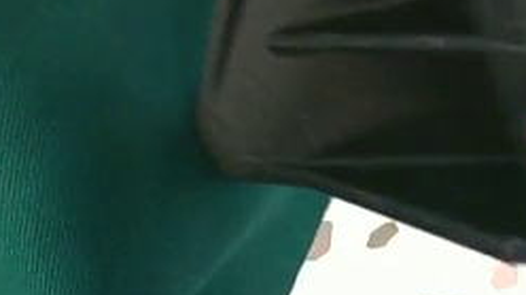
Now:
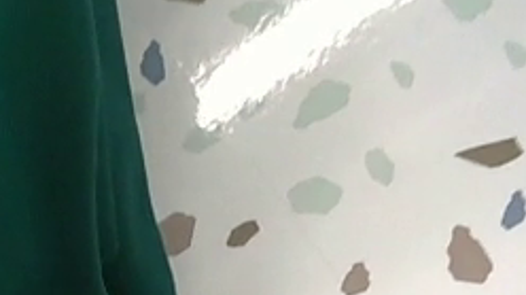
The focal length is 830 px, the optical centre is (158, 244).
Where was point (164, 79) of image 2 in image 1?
hidden
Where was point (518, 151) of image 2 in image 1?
out of view
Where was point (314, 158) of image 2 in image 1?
hidden
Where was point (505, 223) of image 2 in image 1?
out of view
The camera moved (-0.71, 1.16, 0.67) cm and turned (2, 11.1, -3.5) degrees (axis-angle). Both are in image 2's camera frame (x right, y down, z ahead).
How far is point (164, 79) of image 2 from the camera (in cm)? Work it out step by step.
Same point in image 1: hidden, so can't triangulate
Depth ≈ 22.1 cm
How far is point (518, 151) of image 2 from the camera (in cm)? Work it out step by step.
Same point in image 1: out of view, so can't triangulate
Depth ≈ 23.5 cm
